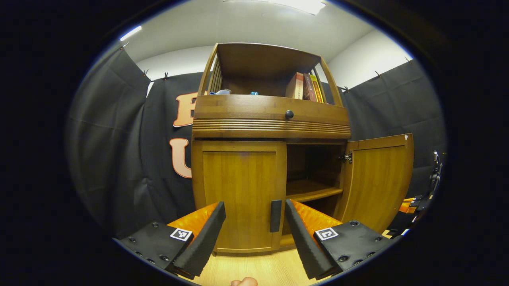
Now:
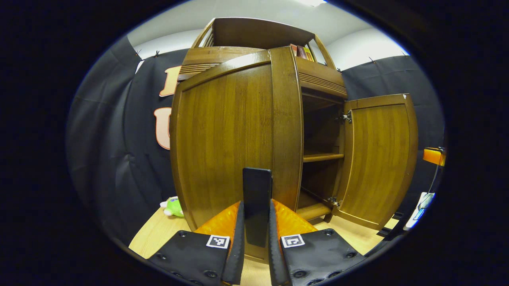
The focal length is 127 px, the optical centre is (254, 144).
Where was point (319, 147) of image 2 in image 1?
[323, 181]
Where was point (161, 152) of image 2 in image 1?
[177, 178]
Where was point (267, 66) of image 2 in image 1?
[269, 153]
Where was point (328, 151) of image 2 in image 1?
[330, 185]
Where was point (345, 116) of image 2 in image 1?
[346, 156]
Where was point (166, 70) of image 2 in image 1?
[177, 98]
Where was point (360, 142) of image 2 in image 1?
[357, 181]
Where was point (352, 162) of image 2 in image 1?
[348, 197]
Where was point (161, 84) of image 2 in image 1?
[174, 112]
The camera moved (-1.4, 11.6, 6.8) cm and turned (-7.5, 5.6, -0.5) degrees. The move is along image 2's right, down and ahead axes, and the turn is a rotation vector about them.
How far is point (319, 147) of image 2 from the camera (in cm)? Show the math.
Same point in image 1: (323, 181)
Lens distortion: too large to triangulate
Depth by eye ≈ 53.4 cm
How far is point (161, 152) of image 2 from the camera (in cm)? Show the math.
Same point in image 1: (177, 178)
Lens distortion: too large to triangulate
Depth by eye ≈ 69.0 cm
